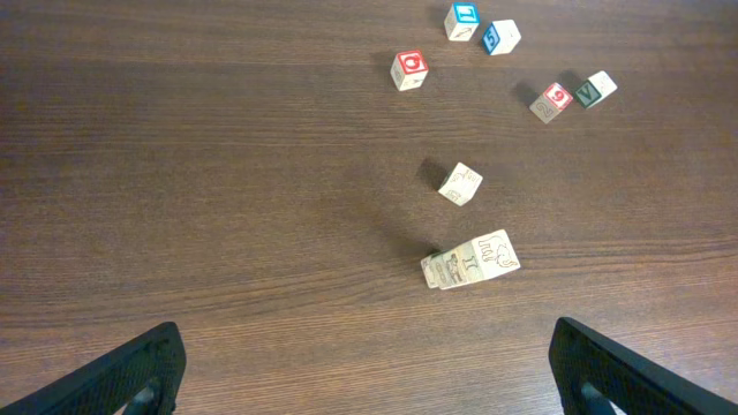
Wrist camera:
- Sideways adjustment for the block at (408, 70), in cm? No need to be exact.
= right by 4
- In the direction the gripper is pointing, how far off is the block at (408, 70), in cm? No need to be exact. Number only.
= 38
